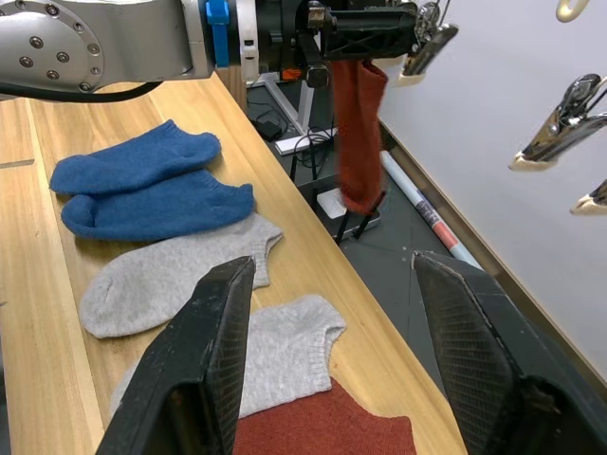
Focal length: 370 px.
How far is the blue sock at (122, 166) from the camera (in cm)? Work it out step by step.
Physical span ≈ 17.9 cm
Edges: (54, 191), (211, 134)
Apparent span = √((211 - 54)² + (191 - 134)²) = 167 px
Distance = focal length · physical span / apparent span = 370 · 17.9 / 167 = 39.7 cm
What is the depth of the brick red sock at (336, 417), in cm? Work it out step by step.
Physical span ≈ 12.0 cm
Edges: (246, 417), (407, 417)
Apparent span = 407 - 246 = 161 px
Distance = focal length · physical span / apparent span = 370 · 12.0 / 161 = 27.6 cm
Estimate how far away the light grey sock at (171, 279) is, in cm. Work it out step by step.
Physical span ≈ 17.5 cm
Edges: (80, 310), (273, 246)
Apparent span = √((273 - 80)² + (310 - 246)²) = 203 px
Distance = focal length · physical span / apparent span = 370 · 17.5 / 203 = 31.9 cm
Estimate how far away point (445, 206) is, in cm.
121.8
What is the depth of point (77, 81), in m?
0.211
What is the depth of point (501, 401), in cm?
6.1
